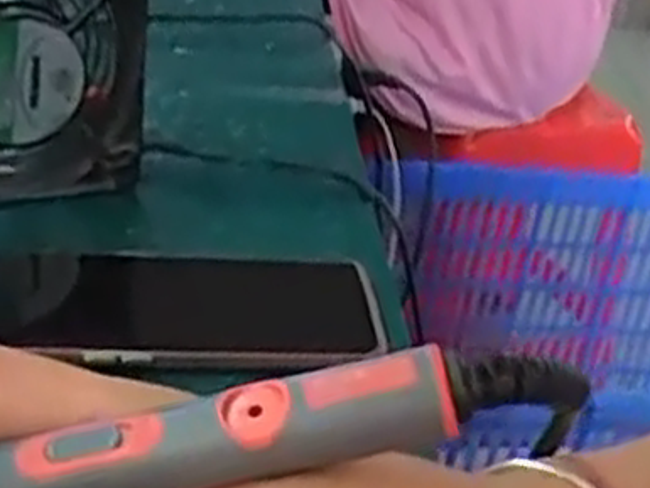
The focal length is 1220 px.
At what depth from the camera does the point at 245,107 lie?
28.15 inches

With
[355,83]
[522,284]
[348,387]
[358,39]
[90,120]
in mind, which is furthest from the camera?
[522,284]

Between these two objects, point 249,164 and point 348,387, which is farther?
point 249,164

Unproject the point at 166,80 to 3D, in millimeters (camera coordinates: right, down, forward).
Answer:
(-95, -98, 731)

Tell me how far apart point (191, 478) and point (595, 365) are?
1.389 metres

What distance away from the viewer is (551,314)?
5.018ft

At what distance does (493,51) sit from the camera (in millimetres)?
1361

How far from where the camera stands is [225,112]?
2.308 feet

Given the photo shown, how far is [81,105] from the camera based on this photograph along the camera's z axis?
58.0 cm

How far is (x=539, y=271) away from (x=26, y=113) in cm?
101.2

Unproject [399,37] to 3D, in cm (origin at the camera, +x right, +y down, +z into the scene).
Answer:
(8.2, -22.6, 133.8)

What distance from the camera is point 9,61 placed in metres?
0.552

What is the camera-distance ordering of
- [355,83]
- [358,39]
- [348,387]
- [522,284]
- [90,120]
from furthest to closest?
[522,284] > [358,39] > [355,83] > [90,120] > [348,387]

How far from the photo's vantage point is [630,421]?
103.2 cm

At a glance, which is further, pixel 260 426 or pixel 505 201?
pixel 505 201

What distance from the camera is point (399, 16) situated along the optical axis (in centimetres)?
137.2

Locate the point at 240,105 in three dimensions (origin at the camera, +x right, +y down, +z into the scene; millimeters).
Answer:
(-49, -81, 715)

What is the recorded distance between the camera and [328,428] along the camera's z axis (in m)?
0.236

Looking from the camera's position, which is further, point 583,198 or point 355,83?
point 583,198

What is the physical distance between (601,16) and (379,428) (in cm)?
122.3

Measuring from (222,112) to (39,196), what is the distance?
0.464 feet

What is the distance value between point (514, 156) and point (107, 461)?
49.57 inches

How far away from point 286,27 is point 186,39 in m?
0.078
